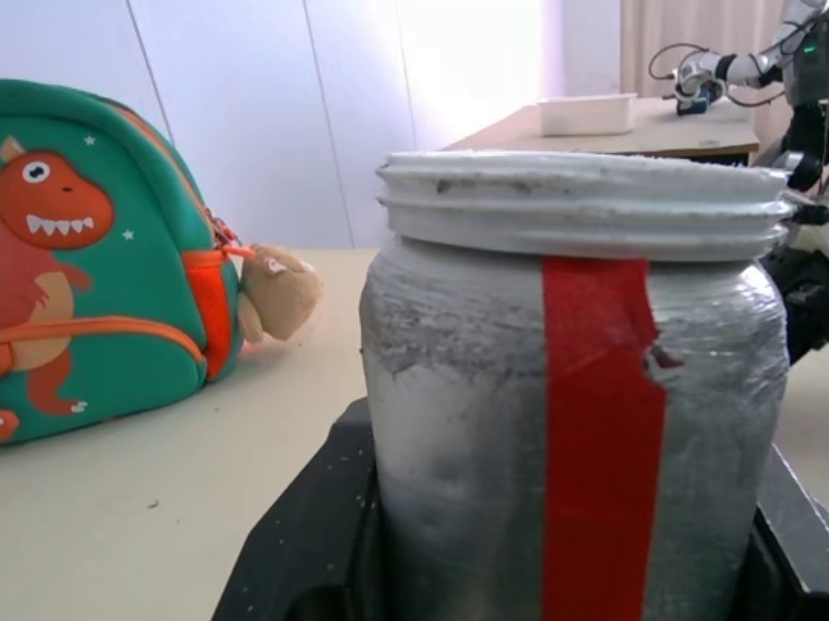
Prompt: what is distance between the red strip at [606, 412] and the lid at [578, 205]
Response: 0.019 m

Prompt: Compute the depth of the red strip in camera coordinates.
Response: 0.056 m

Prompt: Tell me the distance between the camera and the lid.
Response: 0.055 m

